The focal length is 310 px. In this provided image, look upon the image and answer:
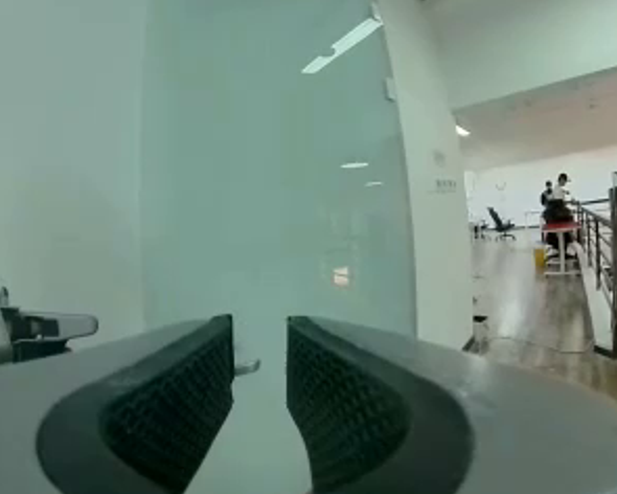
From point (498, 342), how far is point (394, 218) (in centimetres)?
240.9

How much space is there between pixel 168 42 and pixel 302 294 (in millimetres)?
763

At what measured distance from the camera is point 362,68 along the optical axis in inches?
40.02

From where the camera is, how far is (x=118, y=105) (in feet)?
1.80

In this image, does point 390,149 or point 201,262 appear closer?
point 201,262

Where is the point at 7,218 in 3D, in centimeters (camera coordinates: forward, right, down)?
(43.1, -54.8, -1.8)

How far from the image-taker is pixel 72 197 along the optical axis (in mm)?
512

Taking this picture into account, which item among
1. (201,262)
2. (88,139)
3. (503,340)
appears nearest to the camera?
(88,139)

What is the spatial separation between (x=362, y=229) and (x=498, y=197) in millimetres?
3745

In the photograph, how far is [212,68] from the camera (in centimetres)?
68.3

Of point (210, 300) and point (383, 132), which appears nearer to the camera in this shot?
point (210, 300)

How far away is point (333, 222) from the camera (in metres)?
0.99

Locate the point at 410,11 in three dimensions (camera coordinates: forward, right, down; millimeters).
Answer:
(1990, 875, -1749)

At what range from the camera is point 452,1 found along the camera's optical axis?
212.6 centimetres

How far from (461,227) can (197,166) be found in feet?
7.39

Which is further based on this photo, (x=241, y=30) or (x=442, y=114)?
(x=442, y=114)

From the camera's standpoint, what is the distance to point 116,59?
1.718ft

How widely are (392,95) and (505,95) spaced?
1732 millimetres

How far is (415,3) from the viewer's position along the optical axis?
2.09 metres

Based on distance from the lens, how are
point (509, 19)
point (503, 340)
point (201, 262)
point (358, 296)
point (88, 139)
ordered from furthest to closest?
point (503, 340)
point (509, 19)
point (358, 296)
point (201, 262)
point (88, 139)

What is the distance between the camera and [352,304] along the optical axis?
104.9 cm

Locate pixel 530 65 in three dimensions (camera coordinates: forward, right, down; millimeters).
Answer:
(1953, 1758, -1242)

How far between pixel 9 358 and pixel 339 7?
1.34m
